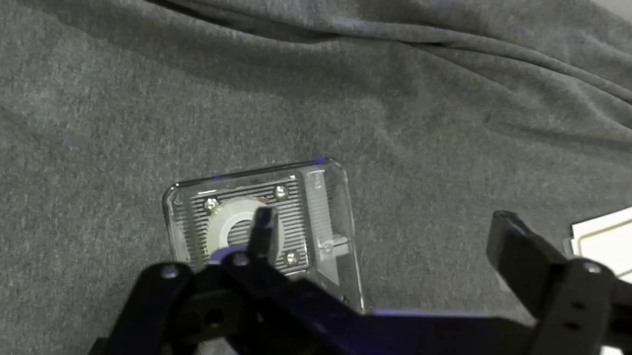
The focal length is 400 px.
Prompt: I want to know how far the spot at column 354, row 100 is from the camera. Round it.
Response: approximately 12 in

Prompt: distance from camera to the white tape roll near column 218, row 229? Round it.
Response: approximately 12 in

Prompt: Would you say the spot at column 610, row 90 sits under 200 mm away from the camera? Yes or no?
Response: no

